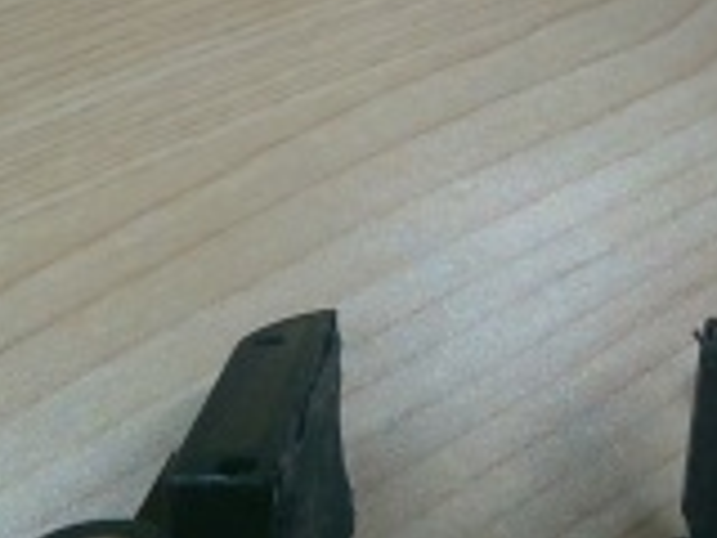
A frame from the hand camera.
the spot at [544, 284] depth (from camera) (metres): 0.126
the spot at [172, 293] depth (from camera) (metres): 0.124
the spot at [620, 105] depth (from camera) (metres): 0.144
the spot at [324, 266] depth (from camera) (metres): 0.127
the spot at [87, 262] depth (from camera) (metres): 0.126
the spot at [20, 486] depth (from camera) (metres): 0.110
